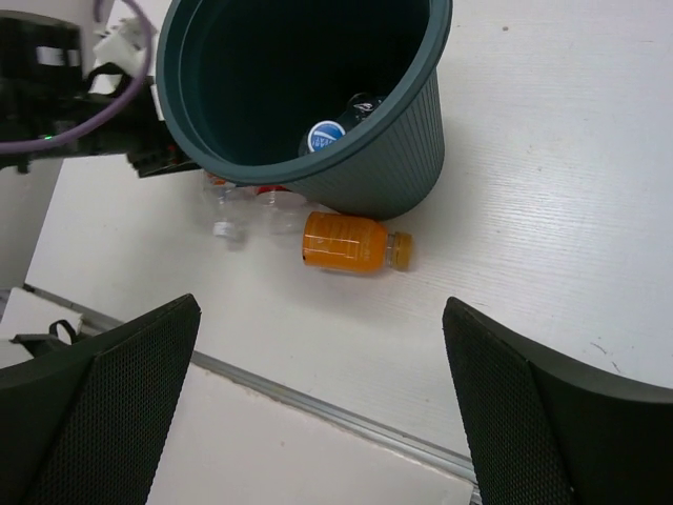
Tell me the actual length of the orange bottle.
1: 25.6 cm 2: 17.4 cm 3: 11.8 cm
-> 3
Let me know the depth of the dark teal round plastic bin.
1: 20.2 cm 2: 5.1 cm 3: 40.3 cm 4: 10.2 cm
-> 3
Do you know how wide the orange bottle is?
1: 2.9 cm 2: 1.4 cm 3: 5.7 cm
-> 3
From where the camera stands, is the blue-white label or the orange bottle closer?
1: the blue-white label 2: the orange bottle
-> 1
